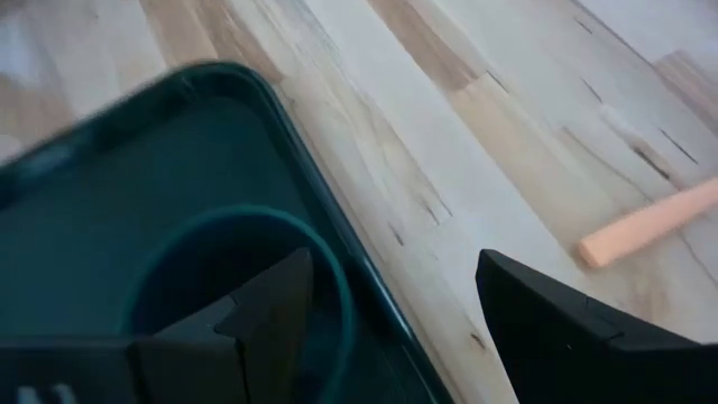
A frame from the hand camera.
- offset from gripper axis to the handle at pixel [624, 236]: right: 138mm, then down: 33mm
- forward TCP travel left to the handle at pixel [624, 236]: 93mm
